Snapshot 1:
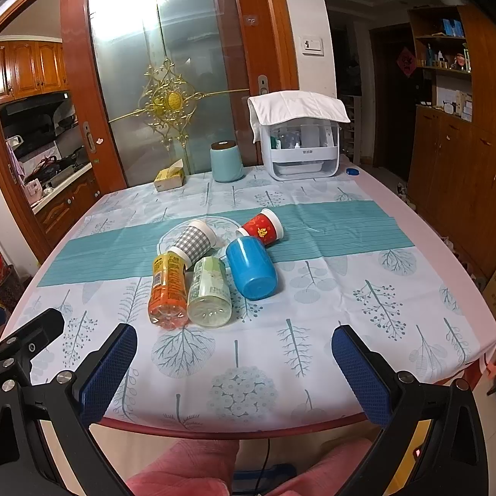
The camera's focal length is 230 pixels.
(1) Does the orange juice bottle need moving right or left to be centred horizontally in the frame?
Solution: right
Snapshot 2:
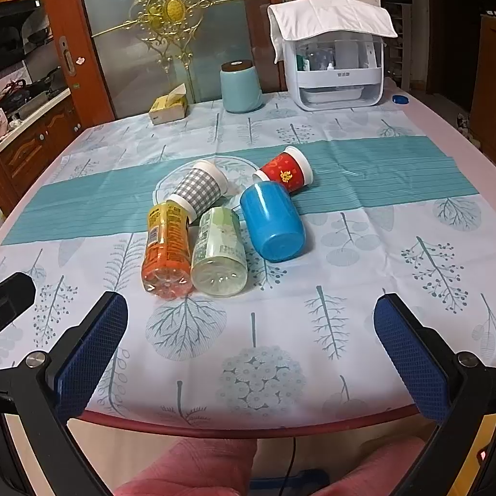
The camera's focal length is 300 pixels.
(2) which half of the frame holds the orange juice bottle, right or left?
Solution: left
